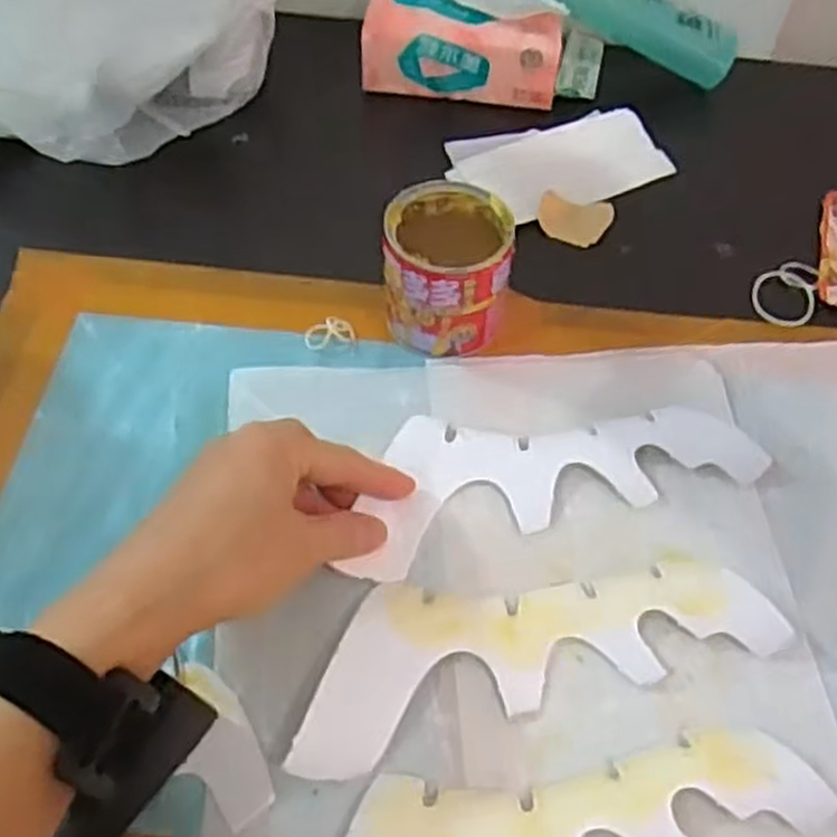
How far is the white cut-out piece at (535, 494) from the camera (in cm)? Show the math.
Edge pixels: (333, 569), (764, 449)
Real size ≈ 22.0 cm
Apparent size = sqrt((764 - 333)^2 + (569 - 449)^2) = 447 px
Focal length ≈ 890 px
Depth = focal length * real size / apparent size = 890 * 22.0 / 447 = 43.8 cm
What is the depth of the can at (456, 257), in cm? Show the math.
Edge pixels: (443, 179), (443, 357)
Real size ≈ 9.3 cm
Apparent size = 357 - 179 = 178 px
Depth = focal length * real size / apparent size = 890 * 9.3 / 178 = 46.5 cm
